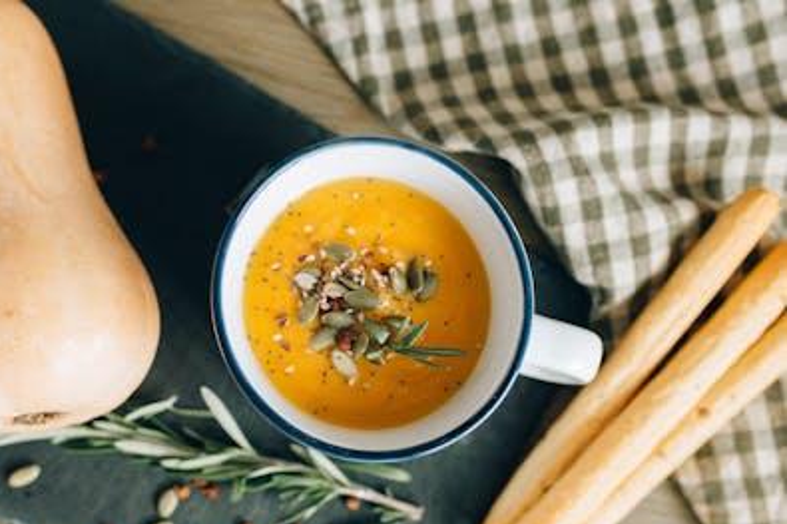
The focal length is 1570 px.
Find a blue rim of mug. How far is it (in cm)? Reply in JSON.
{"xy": [262, 399], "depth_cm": 44.6}
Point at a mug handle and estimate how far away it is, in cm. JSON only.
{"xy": [560, 353], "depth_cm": 44.4}
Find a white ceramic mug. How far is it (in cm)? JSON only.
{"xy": [503, 273], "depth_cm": 46.1}
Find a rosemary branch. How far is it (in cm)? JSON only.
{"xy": [218, 459], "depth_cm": 48.7}
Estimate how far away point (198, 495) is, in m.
0.498
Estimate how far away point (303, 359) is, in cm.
46.5
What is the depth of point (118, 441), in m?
0.488
